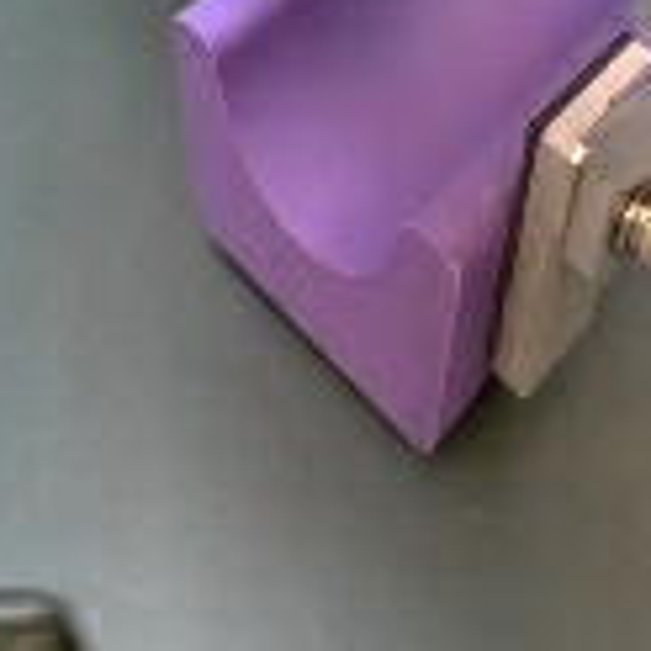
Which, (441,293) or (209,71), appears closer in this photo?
(441,293)

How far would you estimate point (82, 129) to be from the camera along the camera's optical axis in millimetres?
180

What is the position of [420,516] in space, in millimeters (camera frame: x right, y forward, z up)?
(16, 135, -23)

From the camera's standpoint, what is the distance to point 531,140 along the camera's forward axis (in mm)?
112

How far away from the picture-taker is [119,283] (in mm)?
160

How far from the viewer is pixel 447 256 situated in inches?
4.46

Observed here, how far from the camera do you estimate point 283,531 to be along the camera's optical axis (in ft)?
0.44

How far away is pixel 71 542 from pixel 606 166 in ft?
0.30

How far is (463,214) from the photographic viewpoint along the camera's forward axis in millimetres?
116

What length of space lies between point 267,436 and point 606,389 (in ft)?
0.20

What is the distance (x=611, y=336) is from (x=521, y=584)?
0.141 feet

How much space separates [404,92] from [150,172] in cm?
5.4

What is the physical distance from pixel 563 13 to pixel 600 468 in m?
0.07

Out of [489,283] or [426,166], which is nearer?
[489,283]

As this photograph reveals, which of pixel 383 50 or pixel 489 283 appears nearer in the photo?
pixel 489 283

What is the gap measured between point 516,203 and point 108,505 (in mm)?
75

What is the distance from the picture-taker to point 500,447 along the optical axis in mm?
141

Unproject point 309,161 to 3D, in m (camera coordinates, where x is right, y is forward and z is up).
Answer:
(-0.003, 0.148, 0.022)

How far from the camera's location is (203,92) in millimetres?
143

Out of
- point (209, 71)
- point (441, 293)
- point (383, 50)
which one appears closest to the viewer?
point (441, 293)

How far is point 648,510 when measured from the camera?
0.442ft

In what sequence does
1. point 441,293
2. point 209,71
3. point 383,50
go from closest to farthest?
point 441,293
point 209,71
point 383,50

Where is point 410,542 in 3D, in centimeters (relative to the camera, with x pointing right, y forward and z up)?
(1.4, 13.3, -2.6)
